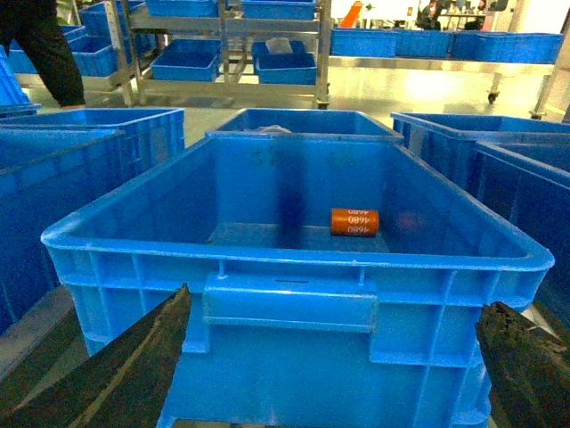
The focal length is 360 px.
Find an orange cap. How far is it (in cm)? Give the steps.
Position in the image: (347, 222)
Edges: (330, 222), (378, 222)
Size in the image = 378 - 330 = 48 px
True size: about 7.9 cm
Distance from the camera = focal length * true size / size in the image = 360 * 7.9 / 48 = 59.2 cm
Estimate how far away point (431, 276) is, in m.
0.21
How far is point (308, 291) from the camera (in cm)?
20.6
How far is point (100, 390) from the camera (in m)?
0.07
